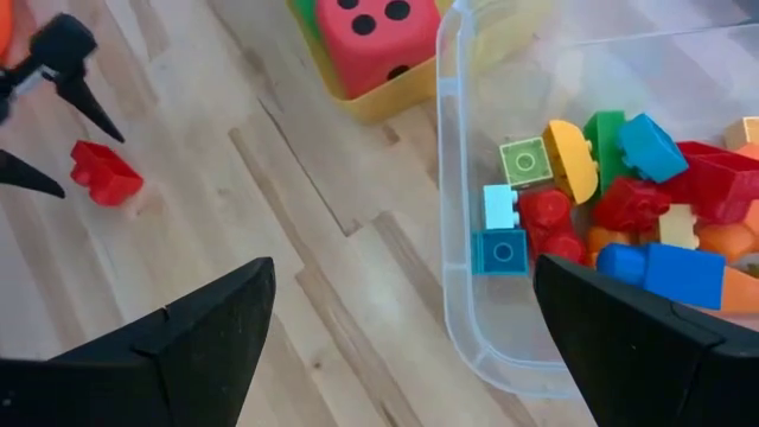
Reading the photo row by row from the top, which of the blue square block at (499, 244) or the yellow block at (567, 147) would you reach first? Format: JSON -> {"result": "the yellow block"}
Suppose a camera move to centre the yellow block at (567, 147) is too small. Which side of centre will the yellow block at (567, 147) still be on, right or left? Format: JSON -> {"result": "right"}
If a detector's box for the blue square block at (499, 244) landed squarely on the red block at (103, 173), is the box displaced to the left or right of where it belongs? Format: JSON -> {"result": "left"}
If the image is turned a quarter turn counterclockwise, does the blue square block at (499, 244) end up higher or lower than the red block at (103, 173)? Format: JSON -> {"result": "higher"}
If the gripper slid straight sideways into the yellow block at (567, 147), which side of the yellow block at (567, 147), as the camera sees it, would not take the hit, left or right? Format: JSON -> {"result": "right"}
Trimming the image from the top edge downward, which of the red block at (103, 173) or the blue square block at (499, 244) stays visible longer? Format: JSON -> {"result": "the blue square block"}
